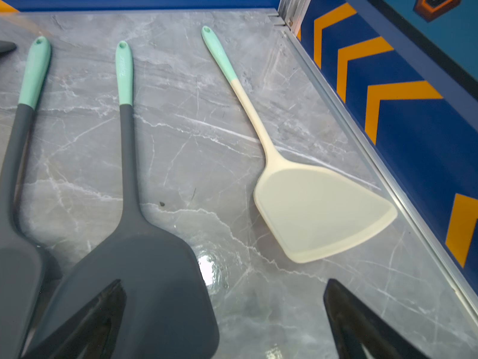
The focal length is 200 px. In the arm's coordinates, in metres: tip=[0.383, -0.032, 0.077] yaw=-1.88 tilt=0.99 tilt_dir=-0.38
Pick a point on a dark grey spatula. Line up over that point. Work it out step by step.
Dark grey spatula: pixel (146, 258)
Spot straight below the gripper: (215, 294)
Offset right in the image: about -0.053 m
Offset up in the image: about 0.020 m
Image right, in the arm's axes = (cos(yaw), sin(yaw)) = (cos(-1.88), sin(-1.88)) = (-0.304, -0.953)
Image up, in the arm's axes = (-sin(yaw), cos(yaw)) = (0.953, -0.304)
Move = offset right * image right + offset up * image up = -0.053 * (-0.304, -0.953) + 0.020 * (0.953, -0.304) = (0.035, 0.044) m
New position = tip + move = (0.383, -0.032) + (0.035, 0.044) = (0.418, 0.012) m
Distance to move = sqrt(0.035^2 + 0.044^2) = 0.056 m
Already lined up (within 0.02 m)? 0.056 >= 0.02, so no
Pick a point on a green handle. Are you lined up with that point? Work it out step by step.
Green handle: pixel (220, 55)
Spot straight below the gripper: (215, 294)
Offset right in the image: about -0.004 m
Offset up in the image: about 0.260 m
Image right, in the arm's axes = (cos(yaw), sin(yaw)) = (cos(-1.88), sin(-1.88)) = (-0.304, -0.953)
Image up, in the arm's axes = (-sin(yaw), cos(yaw)) = (0.953, -0.304)
Move = offset right * image right + offset up * image up = -0.004 * (-0.304, -0.953) + 0.260 * (0.953, -0.304) = (0.249, -0.075) m
New position = tip + move = (0.383, -0.032) + (0.249, -0.075) = (0.632, -0.107) m
Distance to move = sqrt(0.249^2 + (-0.075)^2) = 0.260 m
Lined up (within 0.02 m)? 0.260 >= 0.02, so no
